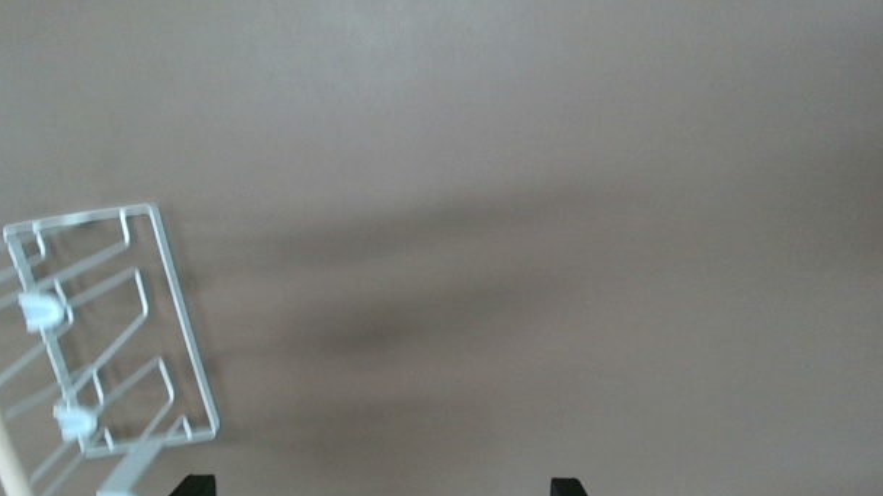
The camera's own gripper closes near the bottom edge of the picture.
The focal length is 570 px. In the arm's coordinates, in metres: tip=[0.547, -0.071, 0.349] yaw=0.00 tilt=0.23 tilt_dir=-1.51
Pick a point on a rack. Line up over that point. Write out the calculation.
Rack: at (189, 338)
Spot straight below the gripper: (403, 219)
Gap right in the image ≈ -0.203 m
Gap up in the image ≈ -0.105 m
Image right, in the arm's axes = (cos(yaw), sin(yaw)) = (cos(0.00), sin(0.00)) = (1.000, 0.000)
Image up, in the arm's axes = (-sin(yaw), cos(yaw)) = (0.000, 1.000)
Move = gap right × image right + gap up × image up = -0.203 × (1.000, 0.000) + (-0.105) × (0.000, 1.000) = (-0.203, -0.105) m
Target = tip + move = (0.547, -0.071) + (-0.203, -0.105) = (0.344, -0.176) m
Distance to move = √((-0.203)² + (-0.105)²) = 0.229 m
Lined up already (within 0.02 m)? 0.229 ≥ 0.02, so no
